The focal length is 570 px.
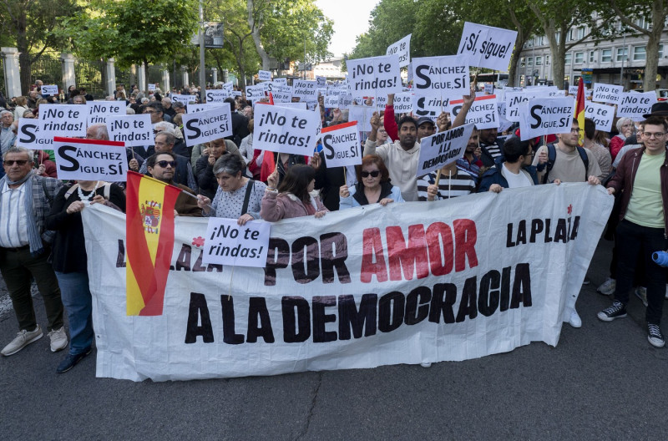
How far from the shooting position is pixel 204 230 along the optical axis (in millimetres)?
4277

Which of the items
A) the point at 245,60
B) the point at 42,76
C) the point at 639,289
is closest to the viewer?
the point at 639,289

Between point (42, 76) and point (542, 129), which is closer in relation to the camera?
point (542, 129)

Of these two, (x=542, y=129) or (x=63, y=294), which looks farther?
(x=542, y=129)

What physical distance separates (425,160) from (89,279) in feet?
8.89

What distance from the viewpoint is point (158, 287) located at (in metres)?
4.22

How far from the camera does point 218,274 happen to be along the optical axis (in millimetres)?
4262

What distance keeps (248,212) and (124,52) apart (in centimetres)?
1280

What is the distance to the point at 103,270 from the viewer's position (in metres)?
4.35

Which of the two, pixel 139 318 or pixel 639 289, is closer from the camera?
pixel 139 318

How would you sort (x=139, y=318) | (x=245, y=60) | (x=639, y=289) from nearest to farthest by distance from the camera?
(x=139, y=318) → (x=639, y=289) → (x=245, y=60)

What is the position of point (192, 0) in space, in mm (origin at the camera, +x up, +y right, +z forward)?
(6520, -4194, 16906)

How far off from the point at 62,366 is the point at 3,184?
5.23 ft

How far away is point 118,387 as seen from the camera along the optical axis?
13.8 feet

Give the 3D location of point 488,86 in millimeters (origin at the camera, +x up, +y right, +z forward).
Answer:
(4434, 5097, 18875)

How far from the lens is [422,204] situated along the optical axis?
452cm

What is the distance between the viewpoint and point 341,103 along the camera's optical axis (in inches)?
473

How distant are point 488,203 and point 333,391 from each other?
6.32 feet

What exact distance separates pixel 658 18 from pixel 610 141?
18659 mm

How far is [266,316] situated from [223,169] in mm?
1254

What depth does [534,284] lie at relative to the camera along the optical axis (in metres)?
4.81

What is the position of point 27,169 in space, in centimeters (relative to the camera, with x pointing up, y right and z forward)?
(43, -254, 473)

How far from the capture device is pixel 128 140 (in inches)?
271
